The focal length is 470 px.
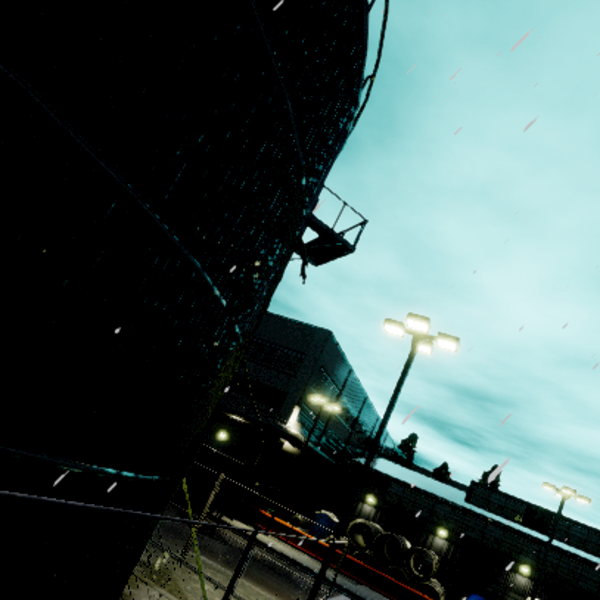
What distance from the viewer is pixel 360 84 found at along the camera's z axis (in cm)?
1104

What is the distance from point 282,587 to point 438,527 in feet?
70.0

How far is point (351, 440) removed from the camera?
47537mm

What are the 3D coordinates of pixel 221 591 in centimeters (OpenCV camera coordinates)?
(-240, 904, 1334)

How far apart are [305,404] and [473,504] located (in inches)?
666

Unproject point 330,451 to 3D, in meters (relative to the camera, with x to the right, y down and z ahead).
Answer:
(2.96, 14.69, 43.35)

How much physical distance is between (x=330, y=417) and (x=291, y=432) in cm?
953

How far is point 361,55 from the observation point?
10.3m

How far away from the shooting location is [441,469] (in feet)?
233

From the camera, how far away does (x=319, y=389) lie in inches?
1465

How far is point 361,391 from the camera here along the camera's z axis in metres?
47.0

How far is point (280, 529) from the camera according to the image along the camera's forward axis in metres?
29.9

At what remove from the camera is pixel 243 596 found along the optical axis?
45.7 ft

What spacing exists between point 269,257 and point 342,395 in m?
33.8

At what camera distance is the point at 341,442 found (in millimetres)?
45437

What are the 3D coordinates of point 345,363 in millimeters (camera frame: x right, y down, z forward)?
(3965, 5797, 40678)

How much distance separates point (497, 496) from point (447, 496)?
406 cm
